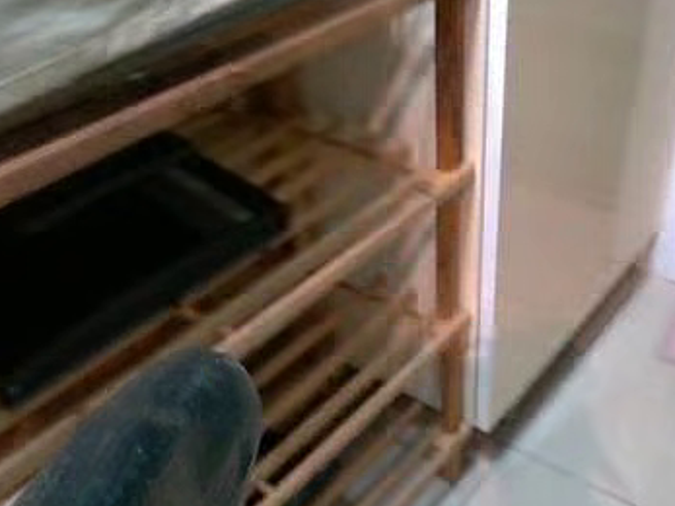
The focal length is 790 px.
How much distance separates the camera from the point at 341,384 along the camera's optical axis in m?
0.800

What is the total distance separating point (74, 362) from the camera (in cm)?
53.6

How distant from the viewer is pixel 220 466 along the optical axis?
87 millimetres

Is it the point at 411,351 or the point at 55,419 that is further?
the point at 411,351

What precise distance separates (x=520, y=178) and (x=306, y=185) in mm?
211

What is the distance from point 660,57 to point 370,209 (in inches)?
18.95

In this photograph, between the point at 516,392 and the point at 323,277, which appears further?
the point at 516,392

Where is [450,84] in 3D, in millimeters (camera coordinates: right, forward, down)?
(100, 686, -146)

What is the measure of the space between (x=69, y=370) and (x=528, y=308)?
0.533m

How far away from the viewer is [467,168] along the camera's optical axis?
0.728 m

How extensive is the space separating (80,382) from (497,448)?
0.611 meters

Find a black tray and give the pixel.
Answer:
[80,257]

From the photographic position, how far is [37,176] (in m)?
0.409

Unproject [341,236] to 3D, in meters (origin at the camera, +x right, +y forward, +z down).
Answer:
(0.005, 0.671, -0.012)

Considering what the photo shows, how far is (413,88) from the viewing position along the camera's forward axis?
728 millimetres

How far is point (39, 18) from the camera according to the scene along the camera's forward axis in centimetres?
40.0

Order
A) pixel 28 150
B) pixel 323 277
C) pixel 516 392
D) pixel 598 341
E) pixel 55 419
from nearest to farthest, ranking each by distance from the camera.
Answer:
pixel 28 150, pixel 55 419, pixel 323 277, pixel 516 392, pixel 598 341

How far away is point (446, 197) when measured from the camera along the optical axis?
72.5 centimetres
